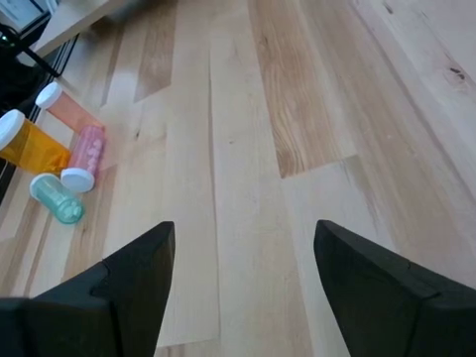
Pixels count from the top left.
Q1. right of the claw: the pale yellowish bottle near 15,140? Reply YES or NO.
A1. NO.

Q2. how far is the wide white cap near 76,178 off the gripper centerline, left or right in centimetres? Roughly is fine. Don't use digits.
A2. Thirteen centimetres left.

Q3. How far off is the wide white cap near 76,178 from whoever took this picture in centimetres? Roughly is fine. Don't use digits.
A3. Twenty-seven centimetres.

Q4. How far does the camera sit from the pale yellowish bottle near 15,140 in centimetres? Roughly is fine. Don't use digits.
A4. Twenty-seven centimetres.

